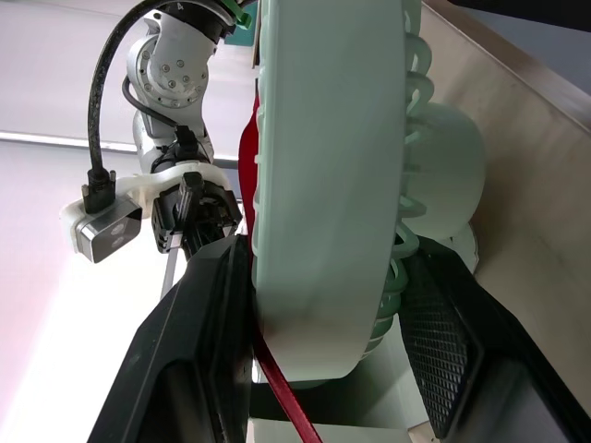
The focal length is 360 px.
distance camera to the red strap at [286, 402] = 7.1 cm.
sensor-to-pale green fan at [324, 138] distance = 5.9 cm.
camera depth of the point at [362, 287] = 6.7 cm.
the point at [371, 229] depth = 6.3 cm.
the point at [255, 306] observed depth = 6.9 cm.
